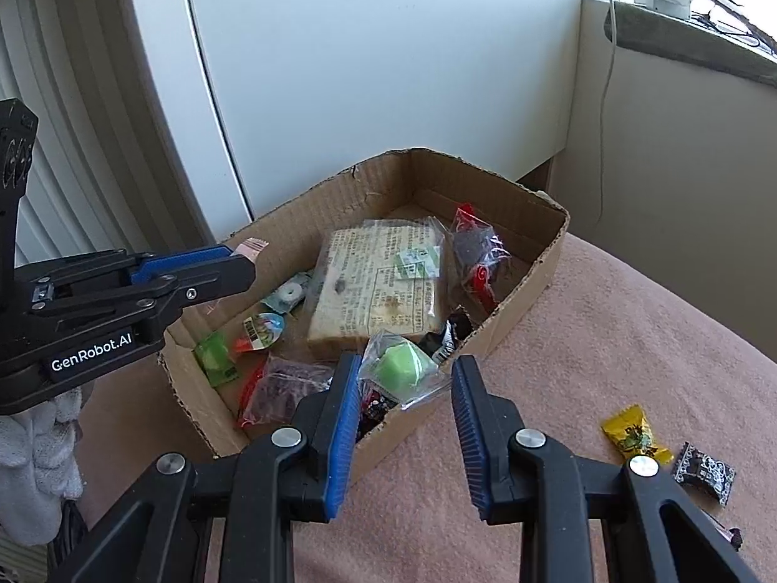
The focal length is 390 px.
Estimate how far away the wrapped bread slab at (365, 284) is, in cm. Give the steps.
True span ≈ 8.7 cm
Endpoints: (310, 286), (443, 282)
Span in the image = √((443 - 310)² + (286 - 282)²) = 133 px
Distance from the camera = focal length × true span / span in the image = 390 × 8.7 / 133 = 25.5 cm
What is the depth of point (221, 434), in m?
0.17
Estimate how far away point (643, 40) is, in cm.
45.3
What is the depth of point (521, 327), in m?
0.26
